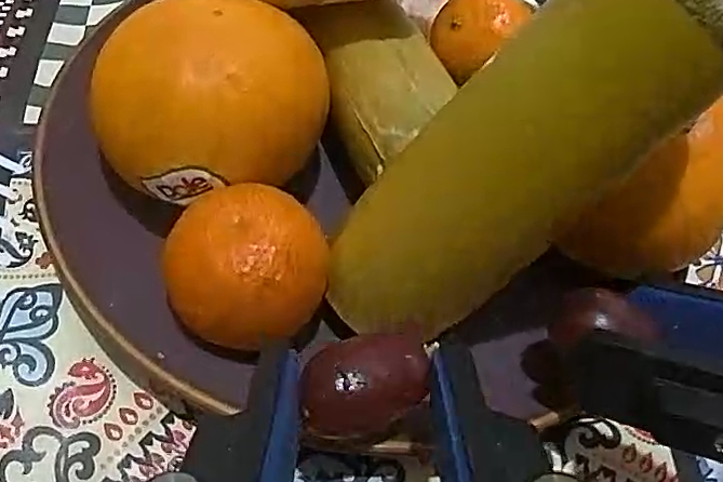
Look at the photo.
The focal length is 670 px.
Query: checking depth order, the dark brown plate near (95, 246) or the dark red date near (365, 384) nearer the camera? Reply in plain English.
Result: Of the dark red date near (365, 384) and the dark brown plate near (95, 246), the one nearer the lens is the dark red date.
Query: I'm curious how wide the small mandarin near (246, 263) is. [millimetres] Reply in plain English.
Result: Measured across, the small mandarin near (246, 263) comes to 36 millimetres.
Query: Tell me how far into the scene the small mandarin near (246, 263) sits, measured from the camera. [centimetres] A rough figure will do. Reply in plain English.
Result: The small mandarin near (246, 263) is at a depth of 14 centimetres.
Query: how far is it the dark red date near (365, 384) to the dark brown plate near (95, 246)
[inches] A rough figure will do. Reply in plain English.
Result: Going straight from the dark red date near (365, 384) to the dark brown plate near (95, 246) covers 3 inches.
